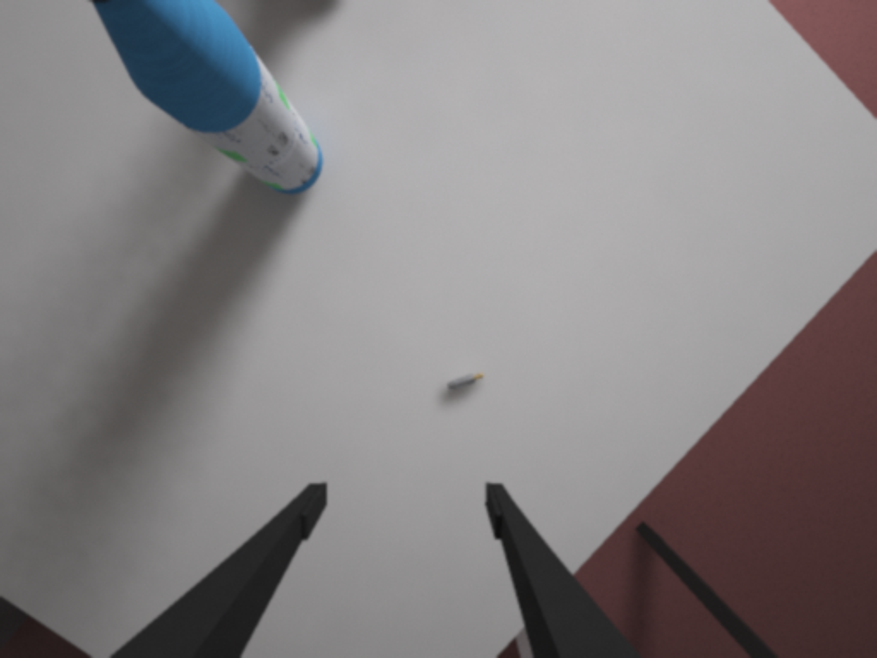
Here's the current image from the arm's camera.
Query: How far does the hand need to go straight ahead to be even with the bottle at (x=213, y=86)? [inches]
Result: 2.2 in
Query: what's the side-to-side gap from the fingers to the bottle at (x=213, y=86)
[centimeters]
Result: left 11.1 cm
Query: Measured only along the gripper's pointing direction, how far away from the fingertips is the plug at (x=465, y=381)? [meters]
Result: 0.212 m
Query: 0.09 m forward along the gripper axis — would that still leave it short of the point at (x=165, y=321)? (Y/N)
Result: Y
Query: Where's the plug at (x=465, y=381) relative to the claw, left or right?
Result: right
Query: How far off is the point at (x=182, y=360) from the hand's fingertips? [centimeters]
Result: 33.4 cm
